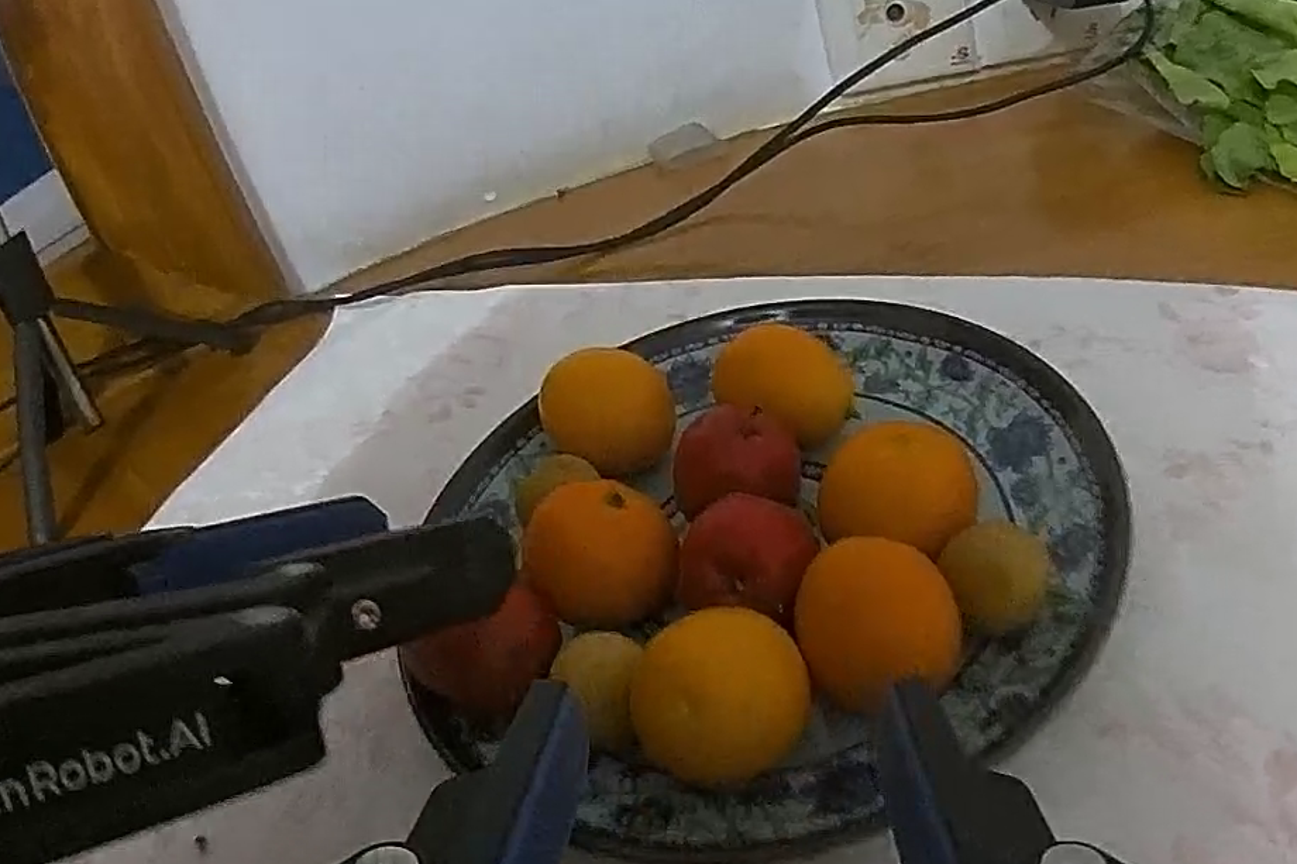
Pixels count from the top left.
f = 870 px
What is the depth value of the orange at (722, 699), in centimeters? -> It's about 14.7 centimeters away.
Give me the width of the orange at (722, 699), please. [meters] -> The orange at (722, 699): about 0.032 meters.
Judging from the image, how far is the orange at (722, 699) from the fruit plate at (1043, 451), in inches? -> About 4.2 inches.
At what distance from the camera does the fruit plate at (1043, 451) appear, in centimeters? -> Looks like 20.4 centimeters.
